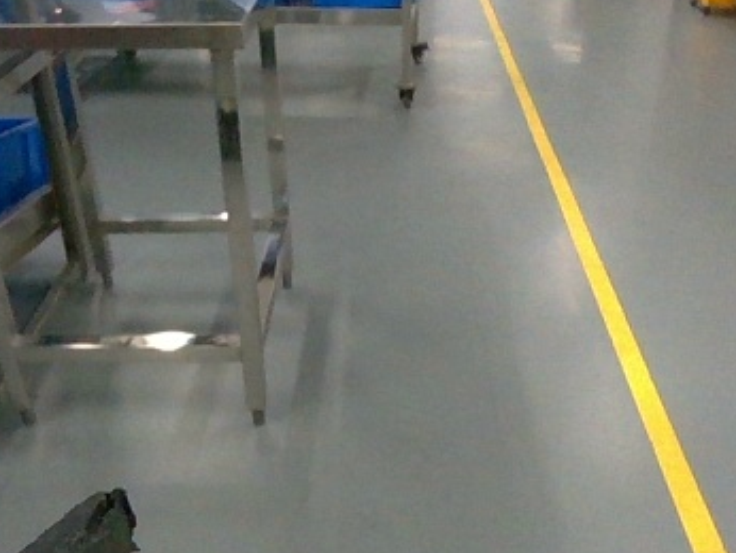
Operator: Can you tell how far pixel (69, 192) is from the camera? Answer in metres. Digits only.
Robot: 2.079
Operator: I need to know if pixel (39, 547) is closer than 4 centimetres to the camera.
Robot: No
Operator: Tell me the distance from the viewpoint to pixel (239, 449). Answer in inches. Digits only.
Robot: 64.5
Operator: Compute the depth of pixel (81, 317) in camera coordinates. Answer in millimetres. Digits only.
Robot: 2087
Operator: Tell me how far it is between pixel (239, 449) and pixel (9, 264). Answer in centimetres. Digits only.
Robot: 68.3
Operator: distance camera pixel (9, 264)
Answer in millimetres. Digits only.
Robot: 1877
